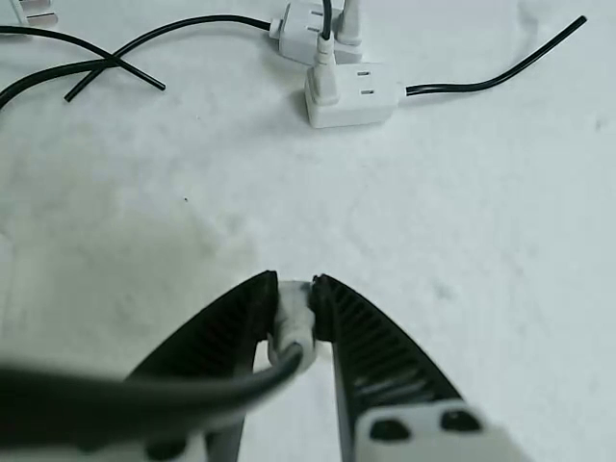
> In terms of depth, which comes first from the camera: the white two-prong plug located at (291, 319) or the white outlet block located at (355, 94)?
the white two-prong plug
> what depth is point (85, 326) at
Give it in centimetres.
20.3 cm
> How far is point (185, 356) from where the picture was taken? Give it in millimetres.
96 mm
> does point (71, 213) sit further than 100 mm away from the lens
yep
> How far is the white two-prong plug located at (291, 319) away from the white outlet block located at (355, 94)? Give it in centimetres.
15.2 cm
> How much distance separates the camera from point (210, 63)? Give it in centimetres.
25.7 cm
